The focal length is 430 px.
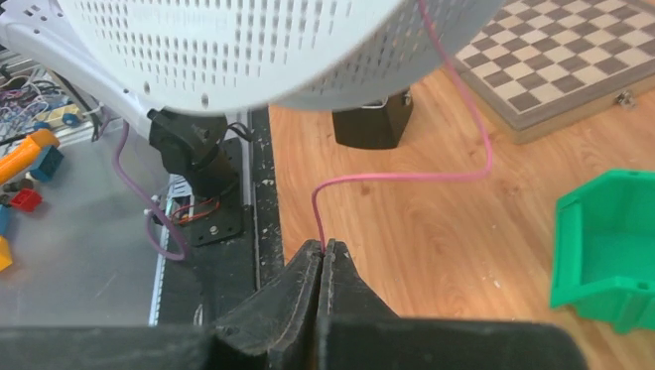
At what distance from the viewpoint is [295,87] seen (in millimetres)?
117

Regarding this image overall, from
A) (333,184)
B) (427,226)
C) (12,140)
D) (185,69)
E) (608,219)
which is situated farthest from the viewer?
(12,140)

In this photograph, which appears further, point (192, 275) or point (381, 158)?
point (381, 158)

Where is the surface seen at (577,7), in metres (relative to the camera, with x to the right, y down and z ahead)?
(0.380, -0.270, 0.643)

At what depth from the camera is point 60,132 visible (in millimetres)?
866

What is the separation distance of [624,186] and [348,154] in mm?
329

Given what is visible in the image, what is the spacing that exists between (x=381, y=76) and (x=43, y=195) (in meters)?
0.749

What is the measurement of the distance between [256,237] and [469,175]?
0.911ft

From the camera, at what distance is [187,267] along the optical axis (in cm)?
52.6

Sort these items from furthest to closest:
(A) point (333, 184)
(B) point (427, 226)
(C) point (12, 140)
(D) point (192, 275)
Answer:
(C) point (12, 140) > (A) point (333, 184) > (D) point (192, 275) > (B) point (427, 226)

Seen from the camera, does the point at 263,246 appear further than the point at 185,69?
Yes

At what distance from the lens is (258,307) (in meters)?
0.087

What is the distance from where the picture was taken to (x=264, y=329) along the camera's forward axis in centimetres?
7.3

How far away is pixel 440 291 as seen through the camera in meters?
0.421

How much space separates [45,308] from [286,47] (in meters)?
0.590

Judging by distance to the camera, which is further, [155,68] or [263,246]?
[263,246]

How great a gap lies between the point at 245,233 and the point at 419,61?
41.7 centimetres

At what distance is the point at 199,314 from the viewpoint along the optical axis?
0.473 metres

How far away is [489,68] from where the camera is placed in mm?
597

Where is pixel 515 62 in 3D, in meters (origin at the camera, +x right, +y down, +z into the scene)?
(0.262, -0.170, 0.590)

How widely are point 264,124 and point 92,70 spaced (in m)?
0.289

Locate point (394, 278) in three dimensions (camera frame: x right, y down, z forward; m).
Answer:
(0.071, 0.098, 0.445)

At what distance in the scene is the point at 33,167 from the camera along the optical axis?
0.736 meters
